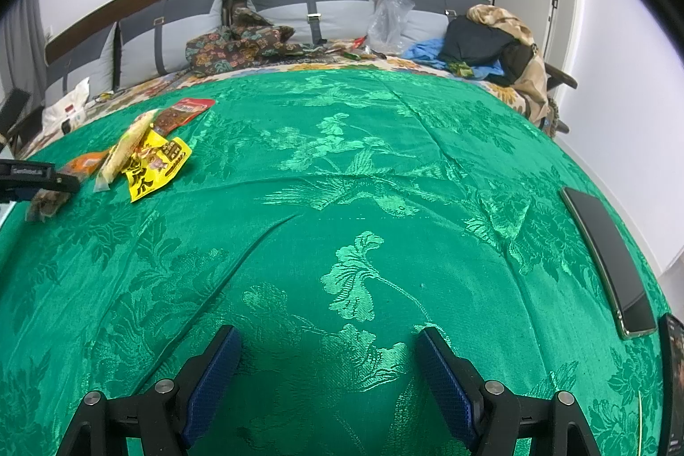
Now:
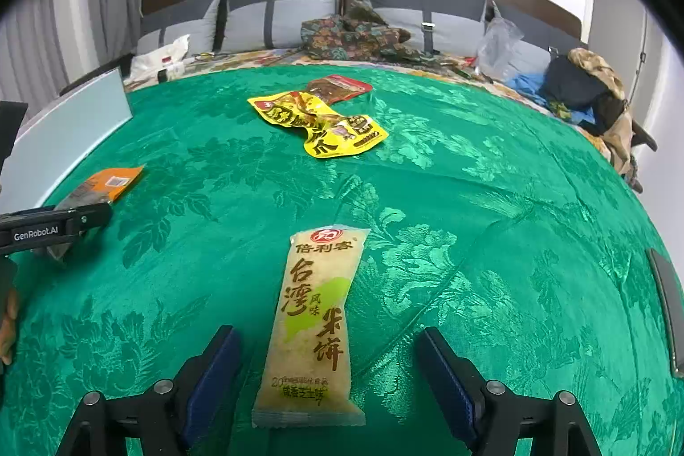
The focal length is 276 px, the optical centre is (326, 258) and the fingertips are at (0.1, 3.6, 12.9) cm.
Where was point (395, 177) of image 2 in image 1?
[191, 200]
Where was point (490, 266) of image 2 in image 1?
[263, 275]
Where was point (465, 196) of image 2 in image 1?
[260, 198]
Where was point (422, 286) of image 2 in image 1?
[179, 315]
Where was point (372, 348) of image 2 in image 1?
[133, 382]
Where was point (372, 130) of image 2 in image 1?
[181, 152]
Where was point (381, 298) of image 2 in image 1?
[143, 335]
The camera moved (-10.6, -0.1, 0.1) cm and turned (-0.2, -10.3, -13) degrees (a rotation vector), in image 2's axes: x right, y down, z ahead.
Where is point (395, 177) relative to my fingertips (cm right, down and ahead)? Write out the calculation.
Match in image 1: (191, 200)
Lens distortion: too large to triangulate
Depth by eye ≈ 19.3 cm
Right of the camera ≈ 5.2 cm
Down from the camera ≈ -6.0 cm
From the fingertips = (right, down, depth) − fingertips = (5.2, -6.0, 19.3) − (0.1, 3.6, 12.9) = (5.1, -9.6, 6.4) cm
Is that point where the fingertips would close? no
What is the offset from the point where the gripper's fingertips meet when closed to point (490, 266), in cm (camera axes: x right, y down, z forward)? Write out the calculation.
Match in image 1: (263, 275)
Lens distortion: too large to triangulate
Depth by eye ≈ 14.3 cm
Right of the camera ≈ 9.8 cm
Down from the camera ≈ 0.5 cm
From the fingertips = (right, down, depth) − fingertips = (9.8, 0.5, 14.3) − (0.1, 3.6, 12.9) = (9.7, -3.1, 1.4) cm
Is that point where the fingertips would close? no
